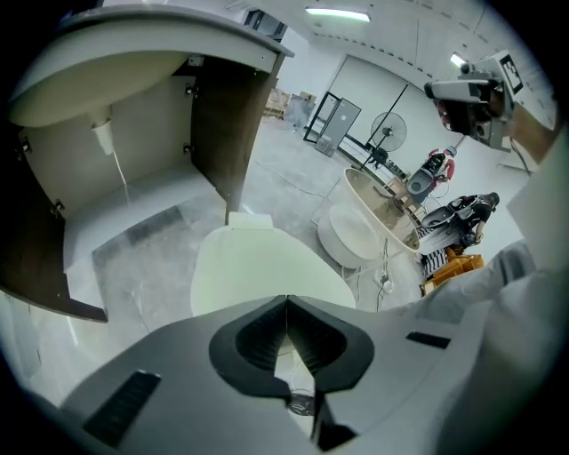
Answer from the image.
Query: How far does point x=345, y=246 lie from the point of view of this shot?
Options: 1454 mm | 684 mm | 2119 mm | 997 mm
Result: 684 mm
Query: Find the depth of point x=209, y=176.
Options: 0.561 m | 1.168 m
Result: 0.561 m
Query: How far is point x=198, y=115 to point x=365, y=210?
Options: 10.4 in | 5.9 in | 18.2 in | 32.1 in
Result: 32.1 in
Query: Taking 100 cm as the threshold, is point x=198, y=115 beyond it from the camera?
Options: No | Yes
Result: No
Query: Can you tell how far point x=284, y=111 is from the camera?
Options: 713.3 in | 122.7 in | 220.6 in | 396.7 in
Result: 122.7 in
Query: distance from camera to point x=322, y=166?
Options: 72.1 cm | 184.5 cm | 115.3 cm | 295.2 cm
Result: 184.5 cm
